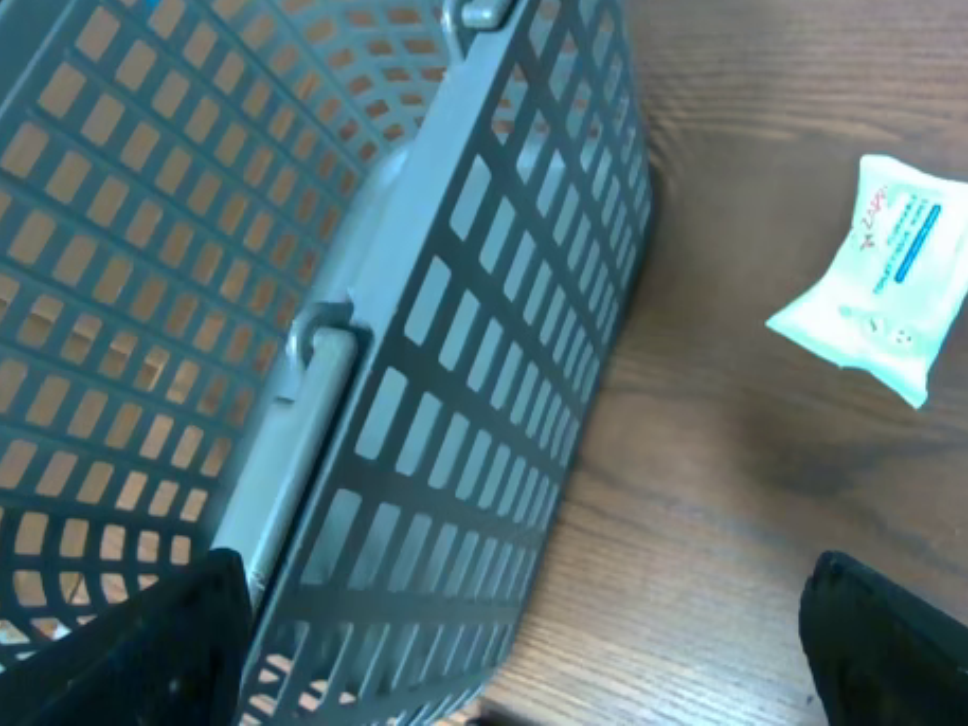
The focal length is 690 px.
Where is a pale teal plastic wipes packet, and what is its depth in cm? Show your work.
Position in the image: (869, 320)
Opposite edges: (843, 368), (944, 180)
Size in pixels = √((944 - 843)² + (368 - 180)²) = 213 px
Physical size ≈ 12.2 cm
Distance = focal length · physical size / size in pixels = 690 · 12.2 / 213 = 39.5 cm
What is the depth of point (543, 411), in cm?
32.2
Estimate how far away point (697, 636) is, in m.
0.36
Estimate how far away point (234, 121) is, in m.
0.42
